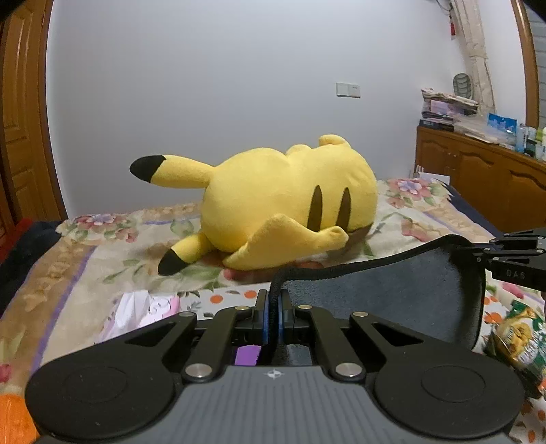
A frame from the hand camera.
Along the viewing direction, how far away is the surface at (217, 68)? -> 121.7 cm
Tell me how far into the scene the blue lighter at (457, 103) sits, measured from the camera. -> Can't see any blue lighter
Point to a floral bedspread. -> (102, 260)
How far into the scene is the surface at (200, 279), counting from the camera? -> 47.3 cm
